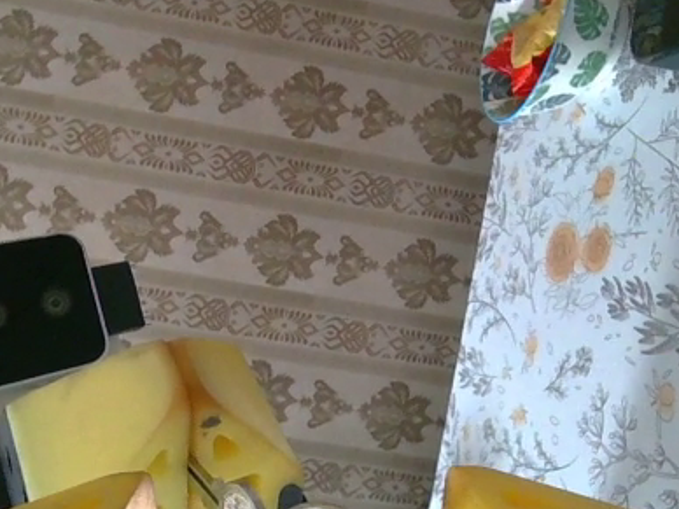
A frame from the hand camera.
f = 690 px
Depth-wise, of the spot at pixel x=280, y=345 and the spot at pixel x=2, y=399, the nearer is the spot at pixel x=2, y=399.
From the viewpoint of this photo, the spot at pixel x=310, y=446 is 66.4 cm away.
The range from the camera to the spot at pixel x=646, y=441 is 33.7 cm.
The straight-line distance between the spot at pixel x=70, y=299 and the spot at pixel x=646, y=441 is 27.7 cm.
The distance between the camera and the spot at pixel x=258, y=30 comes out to 62.9 cm.
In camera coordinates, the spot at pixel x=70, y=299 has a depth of 19.6 cm.
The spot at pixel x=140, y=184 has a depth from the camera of 62.1 cm.
